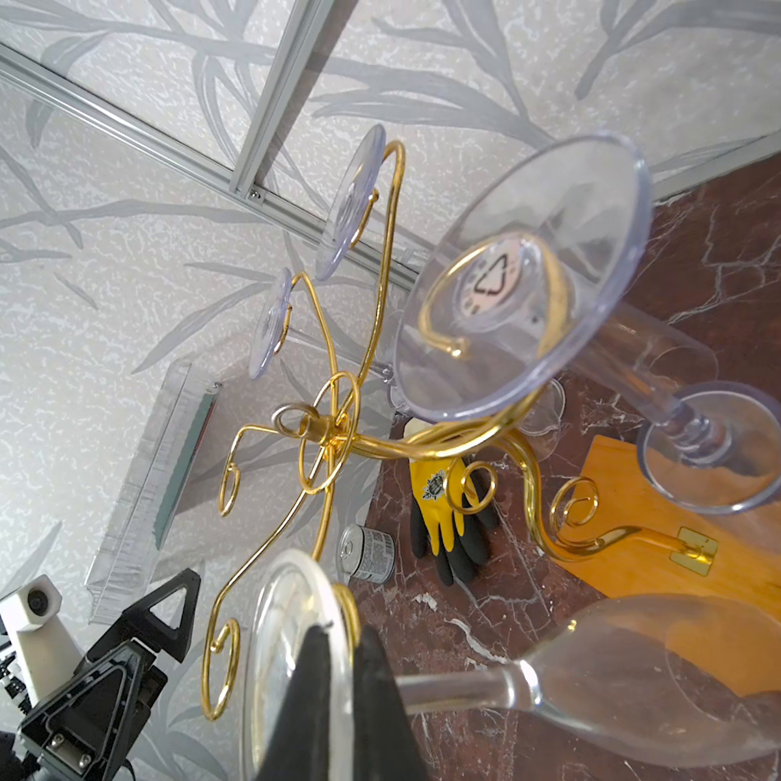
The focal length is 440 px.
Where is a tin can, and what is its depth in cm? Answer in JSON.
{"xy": [367, 546], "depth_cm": 65.7}
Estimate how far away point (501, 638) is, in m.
0.464
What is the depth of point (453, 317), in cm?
11.3
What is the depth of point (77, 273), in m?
0.676
